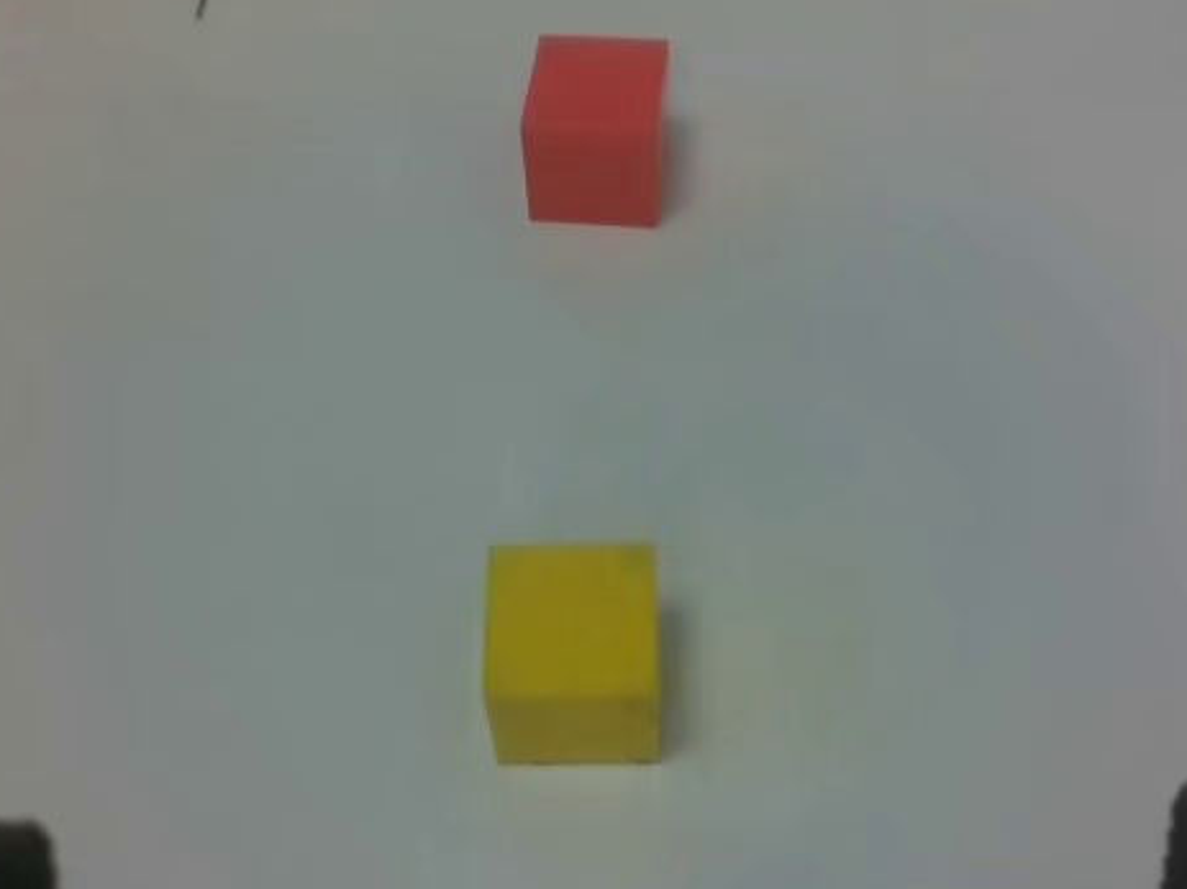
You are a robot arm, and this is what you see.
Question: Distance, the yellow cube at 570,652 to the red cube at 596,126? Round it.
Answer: 18 centimeters

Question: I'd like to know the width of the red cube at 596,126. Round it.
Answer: 4 centimeters

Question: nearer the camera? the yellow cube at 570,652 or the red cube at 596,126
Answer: The yellow cube

